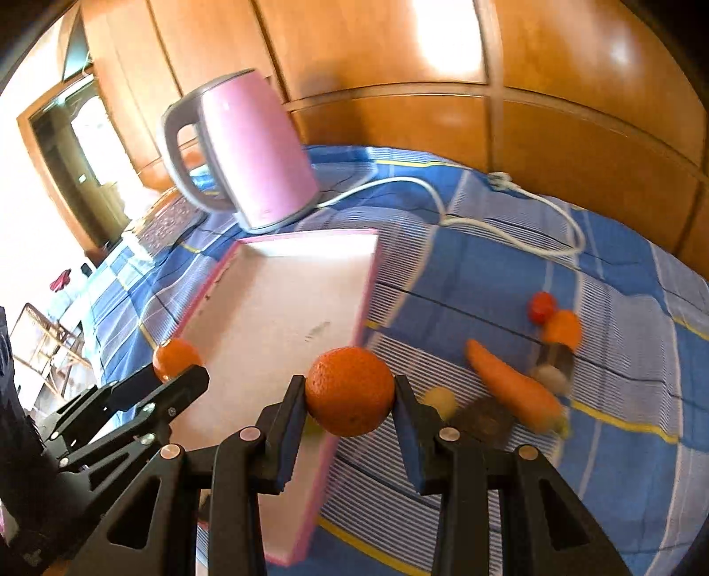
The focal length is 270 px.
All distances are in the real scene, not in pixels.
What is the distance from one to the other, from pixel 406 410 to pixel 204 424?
0.19 meters

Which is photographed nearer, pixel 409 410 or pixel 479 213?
pixel 409 410

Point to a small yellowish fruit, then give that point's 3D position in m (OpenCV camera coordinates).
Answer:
[441, 399], at (0.060, 0.058, 0.162)

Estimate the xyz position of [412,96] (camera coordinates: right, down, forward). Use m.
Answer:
(0.097, -0.323, 0.314)

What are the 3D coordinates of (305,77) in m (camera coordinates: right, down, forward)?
(-0.079, -0.419, 0.355)

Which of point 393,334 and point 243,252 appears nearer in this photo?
point 393,334

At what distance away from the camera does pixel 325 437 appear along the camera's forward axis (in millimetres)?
150

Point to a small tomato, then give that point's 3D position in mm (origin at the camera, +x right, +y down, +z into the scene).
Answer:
(542, 306), at (165, -2, 191)

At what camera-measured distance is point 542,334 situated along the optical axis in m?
0.19

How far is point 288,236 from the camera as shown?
0.30 m

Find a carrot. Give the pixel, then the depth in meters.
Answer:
(510,386), 0.156 meters

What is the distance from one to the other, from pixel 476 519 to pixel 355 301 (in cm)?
21.6

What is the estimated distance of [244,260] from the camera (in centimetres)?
33.0

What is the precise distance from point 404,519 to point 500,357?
0.14 m

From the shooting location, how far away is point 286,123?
0.978 feet

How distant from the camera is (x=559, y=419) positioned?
12.9 cm

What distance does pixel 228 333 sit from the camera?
25.9 cm

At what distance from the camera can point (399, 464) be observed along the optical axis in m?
0.16

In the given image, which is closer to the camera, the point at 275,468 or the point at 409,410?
the point at 275,468

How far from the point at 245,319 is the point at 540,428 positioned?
0.907ft
